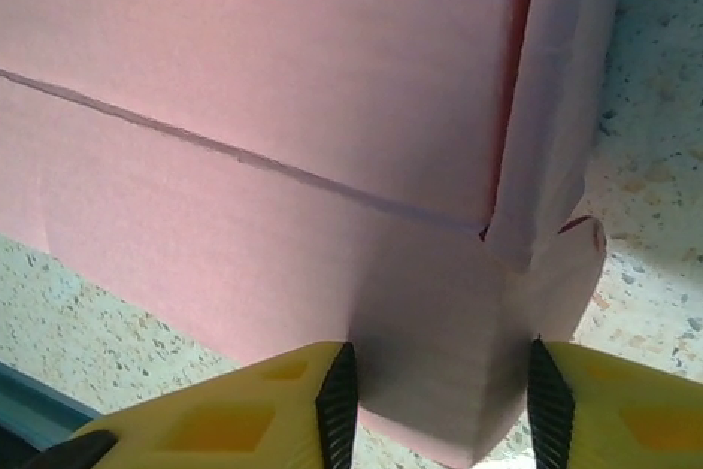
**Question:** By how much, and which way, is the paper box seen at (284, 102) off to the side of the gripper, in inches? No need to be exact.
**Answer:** My estimate is 1 in to the left.

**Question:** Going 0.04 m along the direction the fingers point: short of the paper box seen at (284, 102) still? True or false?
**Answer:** false

